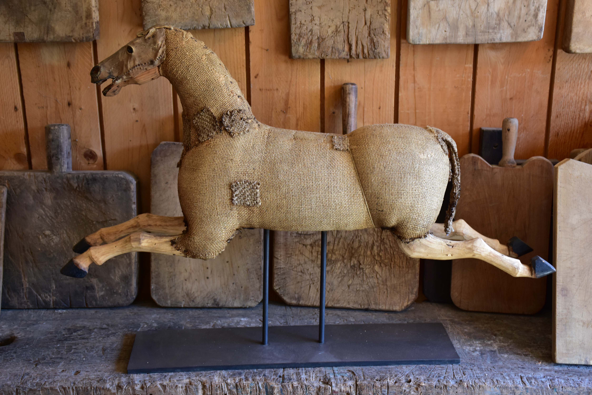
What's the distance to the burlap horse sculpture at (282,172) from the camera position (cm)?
94.4 cm
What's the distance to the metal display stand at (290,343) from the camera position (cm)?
108.9 cm
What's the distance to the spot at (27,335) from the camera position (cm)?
113.9 cm
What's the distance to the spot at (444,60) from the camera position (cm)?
116.4 cm
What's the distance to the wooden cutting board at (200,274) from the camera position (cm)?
121.6 cm
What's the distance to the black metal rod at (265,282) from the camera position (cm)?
107.1 cm
